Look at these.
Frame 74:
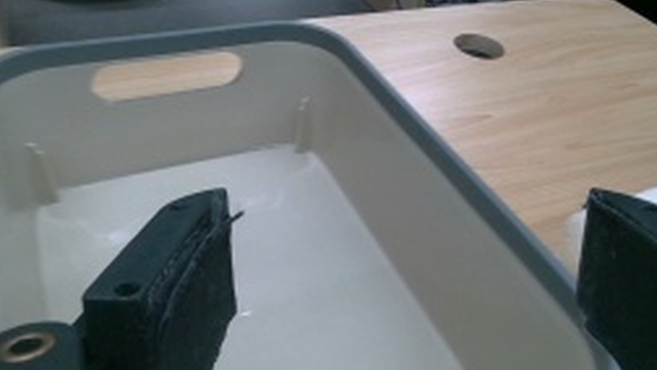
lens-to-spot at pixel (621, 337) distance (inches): 3.4
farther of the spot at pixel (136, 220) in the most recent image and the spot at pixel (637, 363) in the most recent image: spot at pixel (136, 220) in the most recent image
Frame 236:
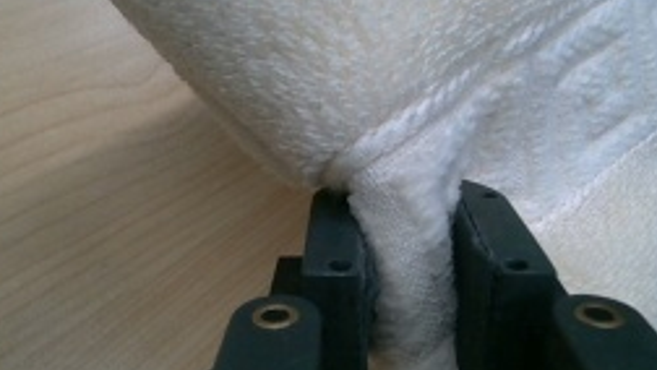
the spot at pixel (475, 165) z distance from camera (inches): 4.1
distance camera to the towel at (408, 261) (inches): 3.6
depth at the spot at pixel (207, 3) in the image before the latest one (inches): 71.9
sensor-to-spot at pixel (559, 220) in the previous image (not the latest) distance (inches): 14.4
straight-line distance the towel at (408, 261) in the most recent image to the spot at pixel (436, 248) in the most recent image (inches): 0.2
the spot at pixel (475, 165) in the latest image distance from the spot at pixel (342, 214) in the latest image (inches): 1.1
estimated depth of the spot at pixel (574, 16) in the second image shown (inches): 4.7
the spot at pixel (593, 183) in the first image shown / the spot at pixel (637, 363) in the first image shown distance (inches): 13.8
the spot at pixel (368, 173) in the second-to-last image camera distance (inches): 12.7
